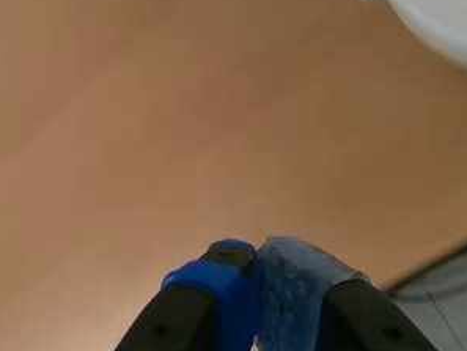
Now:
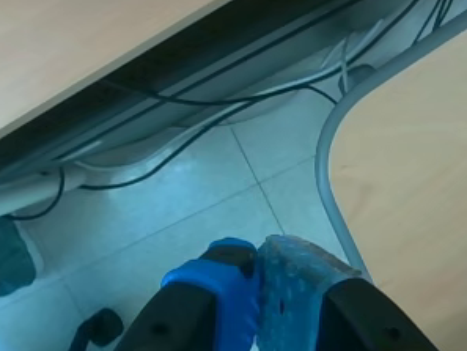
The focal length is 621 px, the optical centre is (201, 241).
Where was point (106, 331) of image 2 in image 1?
out of view
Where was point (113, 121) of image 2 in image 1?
hidden
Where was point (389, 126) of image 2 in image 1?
out of view
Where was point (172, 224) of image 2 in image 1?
out of view
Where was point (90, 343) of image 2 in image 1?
out of view
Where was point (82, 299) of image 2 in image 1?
out of view
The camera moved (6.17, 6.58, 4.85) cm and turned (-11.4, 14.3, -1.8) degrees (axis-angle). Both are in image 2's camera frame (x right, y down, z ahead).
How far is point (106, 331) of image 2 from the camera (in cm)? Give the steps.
In image 1: out of view, so can't triangulate
Depth ≈ 117.9 cm
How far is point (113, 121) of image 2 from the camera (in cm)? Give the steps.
In image 1: hidden, so can't triangulate
Depth ≈ 60.2 cm
